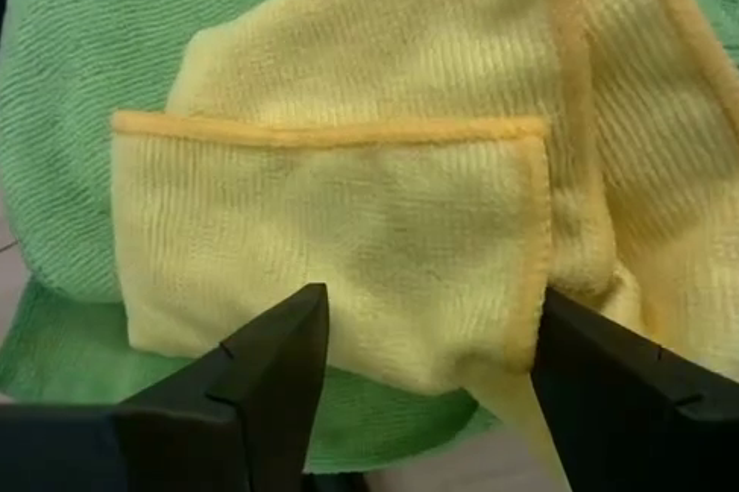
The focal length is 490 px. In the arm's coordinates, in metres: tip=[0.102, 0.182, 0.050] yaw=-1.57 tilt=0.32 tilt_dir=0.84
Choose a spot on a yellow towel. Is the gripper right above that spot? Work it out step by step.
Yellow towel: at (398, 220)
Spot straight below the gripper: (431, 310)
Gap right in the picture ≈ -0.007 m
Gap up in the picture ≈ 0.021 m
Picture right, in the arm's axes = (cos(yaw), sin(yaw)) = (cos(-1.57), sin(-1.57)) = (0.001, -1.000)
Picture up, in the arm's axes = (-sin(yaw), cos(yaw)) = (1.000, 0.001)
Move = gap right × picture right + gap up × picture up = -0.007 × (0.001, -1.000) + 0.021 × (1.000, 0.001) = (0.021, 0.007) m
New position = tip + move = (0.102, 0.182) + (0.021, 0.007) = (0.123, 0.189) m
Length of the move = √(0.021² + 0.007²) = 0.022 m
Lined up (within 0.02 m)? 0.022 ≥ 0.02, so no
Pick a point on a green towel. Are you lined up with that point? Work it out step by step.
Green towel: at (94, 114)
Spot straight below the gripper: (431, 310)
Gap right in the picture ≈ -0.108 m
Gap up in the picture ≈ 0.048 m
Picture right, in the arm's axes = (cos(yaw), sin(yaw)) = (cos(-1.57), sin(-1.57)) = (0.001, -1.000)
Picture up, in the arm's axes = (-sin(yaw), cos(yaw)) = (1.000, 0.001)
Move = gap right × picture right + gap up × picture up = -0.108 × (0.001, -1.000) + 0.048 × (1.000, 0.001) = (0.048, 0.108) m
New position = tip + move = (0.102, 0.182) + (0.048, 0.108) = (0.150, 0.290) m
Length of the move = √(0.048² + 0.108²) = 0.118 m
Lined up (within 0.02 m)? 0.118 ≥ 0.02, so no
